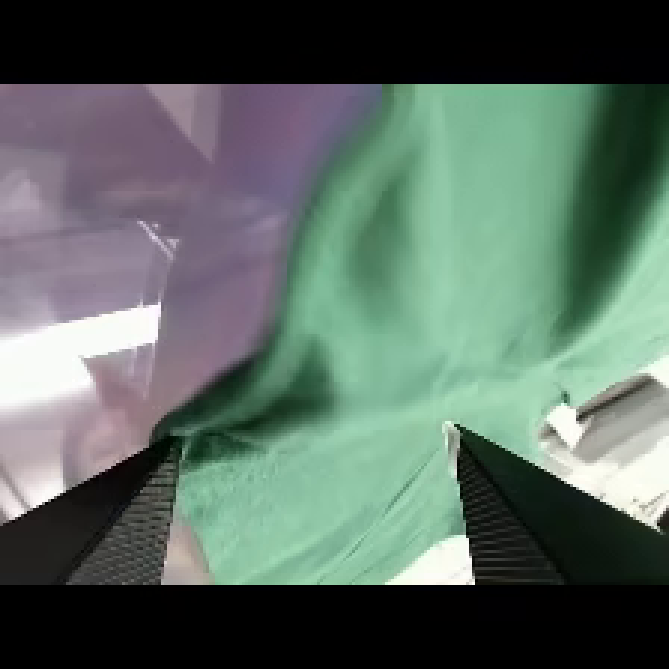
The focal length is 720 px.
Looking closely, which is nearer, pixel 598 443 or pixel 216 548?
pixel 216 548

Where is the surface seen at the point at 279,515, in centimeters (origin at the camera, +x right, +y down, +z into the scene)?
(-1.2, 6.4, 27.0)

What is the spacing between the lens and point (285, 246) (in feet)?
0.625

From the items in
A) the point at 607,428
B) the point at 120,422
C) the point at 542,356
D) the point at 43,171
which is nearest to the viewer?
the point at 43,171

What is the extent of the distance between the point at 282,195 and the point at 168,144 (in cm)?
3.4

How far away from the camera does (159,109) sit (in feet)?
0.491

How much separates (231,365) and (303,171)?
0.063 metres

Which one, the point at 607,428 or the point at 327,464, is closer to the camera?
the point at 327,464

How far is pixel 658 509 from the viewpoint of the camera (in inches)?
27.13

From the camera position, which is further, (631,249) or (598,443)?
(598,443)

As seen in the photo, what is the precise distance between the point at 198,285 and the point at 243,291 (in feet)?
0.048

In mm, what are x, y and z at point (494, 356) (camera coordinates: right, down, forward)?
(74, 5, 291)

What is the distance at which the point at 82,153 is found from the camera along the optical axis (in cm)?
14.6

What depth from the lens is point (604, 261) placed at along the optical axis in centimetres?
26.9

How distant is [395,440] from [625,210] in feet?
0.392

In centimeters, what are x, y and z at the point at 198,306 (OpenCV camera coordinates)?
(-3.0, -1.0, 18.9)

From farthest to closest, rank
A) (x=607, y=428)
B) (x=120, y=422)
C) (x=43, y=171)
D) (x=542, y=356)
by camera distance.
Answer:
(x=607, y=428)
(x=542, y=356)
(x=120, y=422)
(x=43, y=171)

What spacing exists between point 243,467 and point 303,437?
0.074ft

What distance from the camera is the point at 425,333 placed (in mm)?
246

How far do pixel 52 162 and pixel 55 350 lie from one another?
0.163 feet

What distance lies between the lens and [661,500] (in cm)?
67.0

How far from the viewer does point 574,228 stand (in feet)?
0.836

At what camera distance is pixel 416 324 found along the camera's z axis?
9.41 inches
